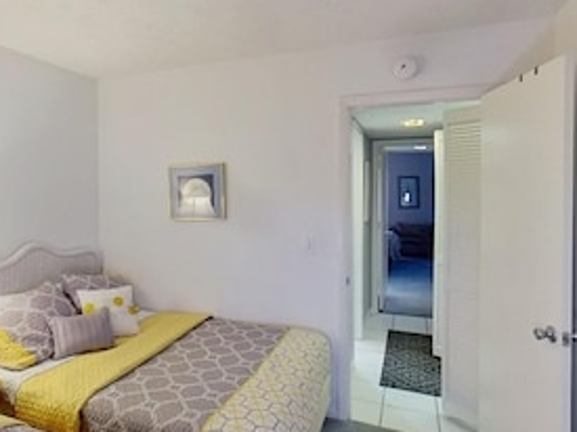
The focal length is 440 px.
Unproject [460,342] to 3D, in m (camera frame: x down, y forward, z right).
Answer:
(0.80, 3.13, 1.03)

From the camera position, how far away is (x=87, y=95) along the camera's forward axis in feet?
10.1

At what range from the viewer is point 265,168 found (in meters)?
2.95

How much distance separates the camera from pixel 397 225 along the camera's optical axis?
932cm

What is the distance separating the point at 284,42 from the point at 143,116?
120cm

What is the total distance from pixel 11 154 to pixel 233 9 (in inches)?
64.4

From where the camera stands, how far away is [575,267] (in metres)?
2.26

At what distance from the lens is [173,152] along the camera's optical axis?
309 cm

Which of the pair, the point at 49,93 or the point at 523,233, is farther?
the point at 49,93

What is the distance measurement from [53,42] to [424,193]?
28.0 ft

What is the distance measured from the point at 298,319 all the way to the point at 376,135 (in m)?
3.09

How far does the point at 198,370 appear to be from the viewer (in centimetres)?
216

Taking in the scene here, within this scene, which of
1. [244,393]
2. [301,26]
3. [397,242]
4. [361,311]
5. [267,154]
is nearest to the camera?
[244,393]

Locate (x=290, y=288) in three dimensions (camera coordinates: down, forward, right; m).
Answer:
(0.47, 2.97, -0.03)

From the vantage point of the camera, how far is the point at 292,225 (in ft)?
9.65

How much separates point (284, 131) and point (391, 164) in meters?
7.19

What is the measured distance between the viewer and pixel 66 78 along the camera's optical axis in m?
2.86

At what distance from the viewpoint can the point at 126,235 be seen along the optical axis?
3.23 meters

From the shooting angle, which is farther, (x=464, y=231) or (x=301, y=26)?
(x=464, y=231)

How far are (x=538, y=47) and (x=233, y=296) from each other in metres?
2.28

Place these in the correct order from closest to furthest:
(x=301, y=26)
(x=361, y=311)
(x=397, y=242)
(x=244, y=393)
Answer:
1. (x=244, y=393)
2. (x=301, y=26)
3. (x=361, y=311)
4. (x=397, y=242)

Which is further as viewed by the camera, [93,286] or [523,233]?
[93,286]

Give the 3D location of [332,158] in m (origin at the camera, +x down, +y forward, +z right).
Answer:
(-0.37, 2.83, 0.23)
